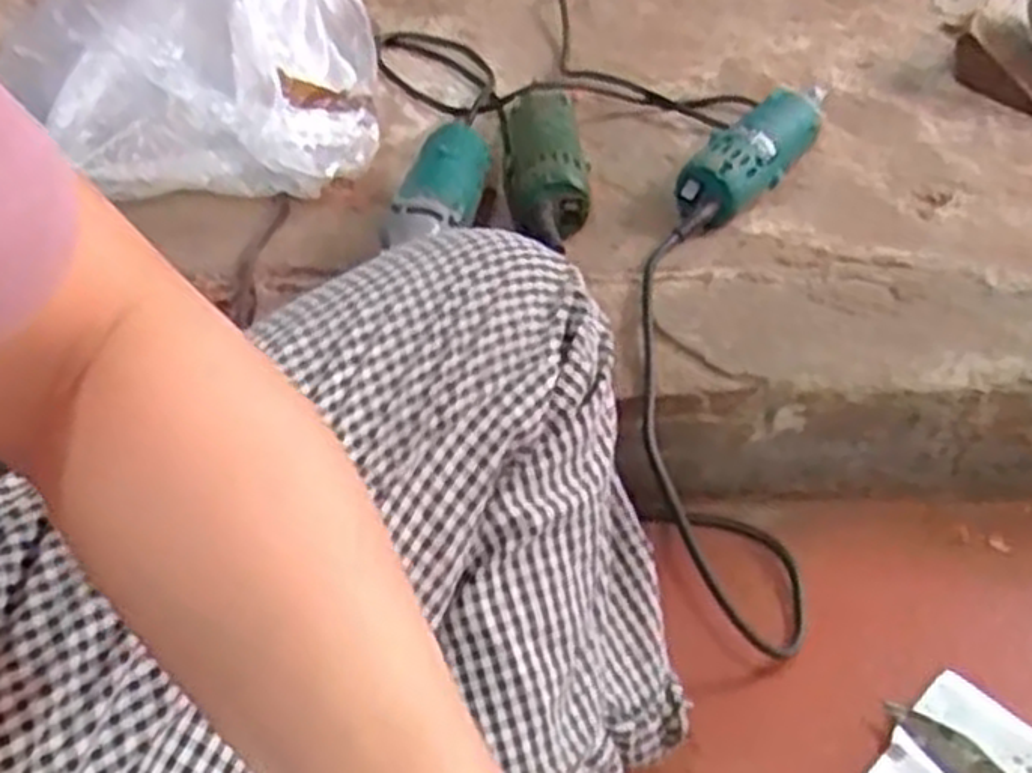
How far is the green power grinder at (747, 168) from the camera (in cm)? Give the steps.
Edges: (677, 207), (822, 96)
Actual size ~ 14.0 cm
Size in the image = sqrt((822 - 677)**2 + (207 - 96)**2) = 183 px
Focal length ~ 1080 px
Depth = focal length * actual size / size in the image = 1080 * 14.0 / 183 = 82.6 cm
